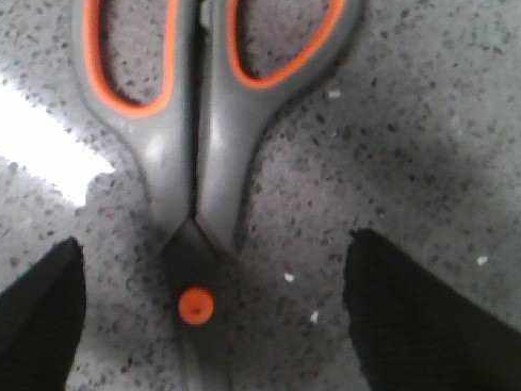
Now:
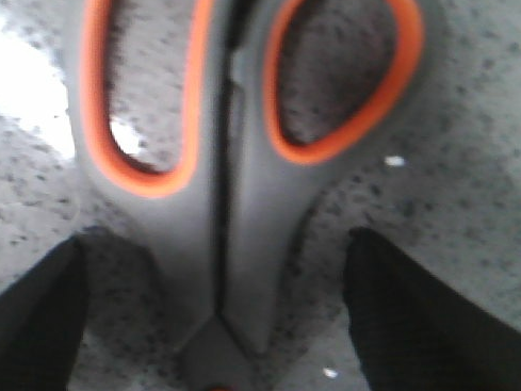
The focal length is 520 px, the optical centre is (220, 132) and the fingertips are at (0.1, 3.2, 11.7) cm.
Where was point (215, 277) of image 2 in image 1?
[190, 187]
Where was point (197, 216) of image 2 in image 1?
[174, 133]
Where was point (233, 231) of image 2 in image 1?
[203, 147]
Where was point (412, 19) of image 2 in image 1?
out of view
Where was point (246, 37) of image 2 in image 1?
out of view
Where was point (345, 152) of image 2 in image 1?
[291, 79]
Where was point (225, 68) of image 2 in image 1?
[196, 14]
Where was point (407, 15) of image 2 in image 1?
out of view
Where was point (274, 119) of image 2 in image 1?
[234, 51]
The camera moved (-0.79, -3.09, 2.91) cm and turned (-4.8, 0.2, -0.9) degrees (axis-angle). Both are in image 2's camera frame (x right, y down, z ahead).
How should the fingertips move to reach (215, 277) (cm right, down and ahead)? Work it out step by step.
In image 1: (190, 187)
Lens distortion: small
With the camera's turn undone = (190, 187) rotated by (4.8, -0.2, 0.9) degrees = (188, 143)
Shift in y = 143 − 277 = -134 px
Pixels from centre = 143 − 132 = 11 px
Depth = (focal length × move down − pixels from centre × move ahead) / shift = (520 × (-3.09) − 11 × 2.91) / (-134) = (-1606.8 − 32.01) / (-134) = -1638.81 / (-134) = 12.2 cm
Right of the camera = (x − centre x) × depth / focal length = (215 − 220) × 12.2 / 520 = -0.1 cm
Down from the camera = (y − centre y) × depth / focal length = (277 − 132) × 12.2 / 520 = 3.4 cm
Offset = (right, down, depth) − fingertips = (-0.1, 3.4, 12.2) − (0.1, 3.2, 11.7) = (-0.2, 0.2, 0.5) cm
Between the fingers? yes
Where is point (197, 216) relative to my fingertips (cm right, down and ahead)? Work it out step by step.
In image 1: (174, 133)
Lens distortion: small
With the camera's turn undone = (174, 133) rotated by (4.8, -0.2, 0.9) degrees = (172, 89)
Shift in y = 89 − 216 = -127 px
Pixels from centre = 89 − 132 = -43 px
Depth = (focal length × move down − pixels from centre × move ahead) / shift = (520 × (-3.09) − (-43) × 2.91) / (-127) = (-1606.8 − (-125.13)) / (-127) = -1481.67 / (-127) = 11.7 cm
Right of the camera = (x − centre x) × depth / focal length = (197 − 220) × 11.7 / 520 = -0.5 cm
Down from the camera = (y − centre y) × depth / focal length = (216 − 132) × 11.7 / 520 = 1.9 cm
Offset = (right, down, depth) − fingertips = (-0.5, 1.9, 11.7) − (0.1, 3.2, 11.7) = (-0.6, -1.3, 0.0) cm
Between the fingers? maybe
